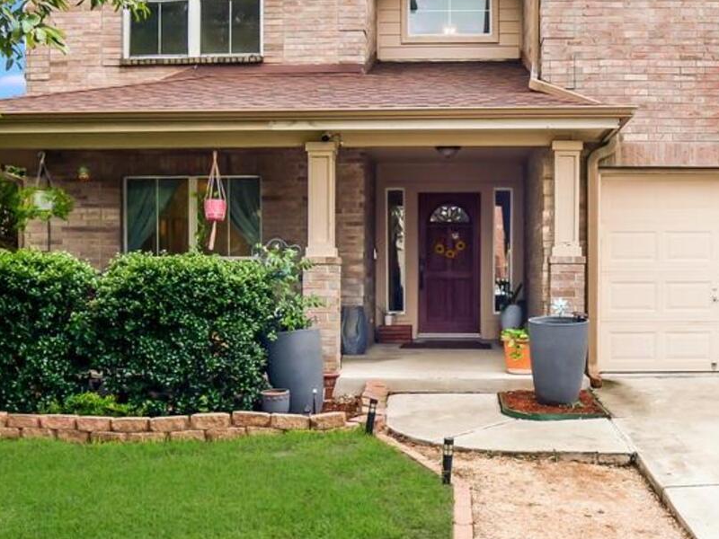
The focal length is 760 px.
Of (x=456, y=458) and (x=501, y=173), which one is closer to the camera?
(x=456, y=458)

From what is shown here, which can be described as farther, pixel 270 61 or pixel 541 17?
pixel 270 61

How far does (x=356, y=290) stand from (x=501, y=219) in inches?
107

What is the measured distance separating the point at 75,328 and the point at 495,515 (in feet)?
13.1

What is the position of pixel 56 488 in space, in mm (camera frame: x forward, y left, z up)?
(5009, 1867, -1360)

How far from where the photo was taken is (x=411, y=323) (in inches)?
467

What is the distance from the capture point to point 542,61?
8.84 metres

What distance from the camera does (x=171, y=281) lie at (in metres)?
6.58

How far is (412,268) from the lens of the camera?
39.1 ft

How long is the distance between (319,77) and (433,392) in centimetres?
478

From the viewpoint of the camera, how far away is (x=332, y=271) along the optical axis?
8303 mm

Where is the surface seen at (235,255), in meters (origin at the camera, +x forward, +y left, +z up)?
(10.36, 1.61, 0.19)

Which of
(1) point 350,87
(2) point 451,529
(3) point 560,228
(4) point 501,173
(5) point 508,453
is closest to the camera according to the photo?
(2) point 451,529

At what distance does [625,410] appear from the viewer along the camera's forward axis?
678cm

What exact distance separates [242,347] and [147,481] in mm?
1697

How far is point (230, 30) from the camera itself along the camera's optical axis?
11.1m

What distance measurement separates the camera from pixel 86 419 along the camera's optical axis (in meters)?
6.39

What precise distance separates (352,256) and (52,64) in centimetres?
512

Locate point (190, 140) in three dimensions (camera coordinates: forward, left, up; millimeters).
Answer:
(8600, 1835, 1422)

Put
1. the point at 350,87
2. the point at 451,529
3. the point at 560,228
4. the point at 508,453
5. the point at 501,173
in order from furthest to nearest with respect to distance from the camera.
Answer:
1. the point at 501,173
2. the point at 350,87
3. the point at 560,228
4. the point at 508,453
5. the point at 451,529

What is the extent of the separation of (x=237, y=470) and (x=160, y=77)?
24.2 feet

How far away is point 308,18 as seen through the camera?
1087cm

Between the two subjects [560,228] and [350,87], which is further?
[350,87]
